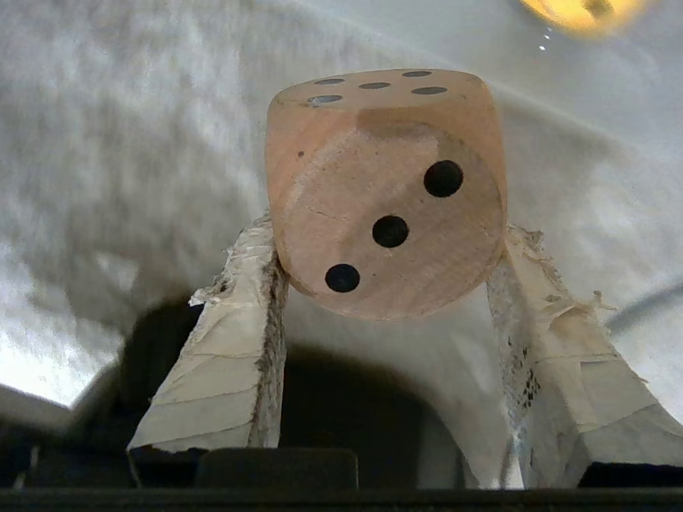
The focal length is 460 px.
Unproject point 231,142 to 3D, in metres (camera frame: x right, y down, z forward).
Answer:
(-0.079, -0.082, 0.332)

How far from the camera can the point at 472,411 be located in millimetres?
524

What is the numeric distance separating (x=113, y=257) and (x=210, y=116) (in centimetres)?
22.8

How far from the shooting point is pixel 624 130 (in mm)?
261

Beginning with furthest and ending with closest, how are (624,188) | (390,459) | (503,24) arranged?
(390,459), (624,188), (503,24)

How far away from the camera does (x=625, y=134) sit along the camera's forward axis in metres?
0.263

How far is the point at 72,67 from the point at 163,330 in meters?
0.272

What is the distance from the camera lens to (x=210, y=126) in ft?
1.071

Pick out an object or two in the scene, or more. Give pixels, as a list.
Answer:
- tan die (390, 192)

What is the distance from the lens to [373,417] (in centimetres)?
49.4

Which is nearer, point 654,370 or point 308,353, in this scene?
point 654,370

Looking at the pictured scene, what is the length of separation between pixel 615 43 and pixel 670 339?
0.861 feet

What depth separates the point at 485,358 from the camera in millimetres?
447

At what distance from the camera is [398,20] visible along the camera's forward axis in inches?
9.78

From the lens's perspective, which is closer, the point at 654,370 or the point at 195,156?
the point at 195,156

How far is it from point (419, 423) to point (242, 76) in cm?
40.1

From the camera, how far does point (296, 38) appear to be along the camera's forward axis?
268 millimetres

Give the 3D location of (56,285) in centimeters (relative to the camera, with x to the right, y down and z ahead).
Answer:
(-33.2, 3.4, 53.6)
